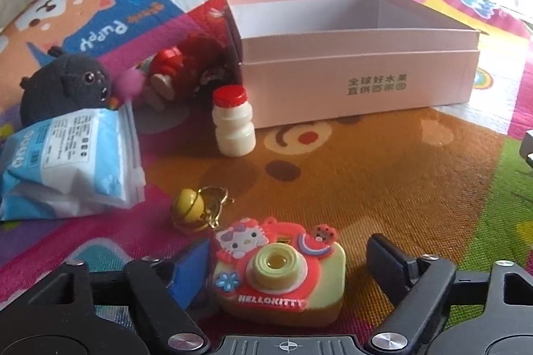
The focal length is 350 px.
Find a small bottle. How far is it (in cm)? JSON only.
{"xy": [233, 112], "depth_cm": 21.1}
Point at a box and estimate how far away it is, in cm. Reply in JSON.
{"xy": [322, 52], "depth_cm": 22.0}
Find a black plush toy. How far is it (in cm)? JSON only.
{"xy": [71, 83], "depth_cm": 22.5}
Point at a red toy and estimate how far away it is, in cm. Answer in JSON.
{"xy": [176, 70], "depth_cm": 27.3}
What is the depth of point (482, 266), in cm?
14.7
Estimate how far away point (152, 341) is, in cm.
6.4
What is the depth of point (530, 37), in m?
0.47
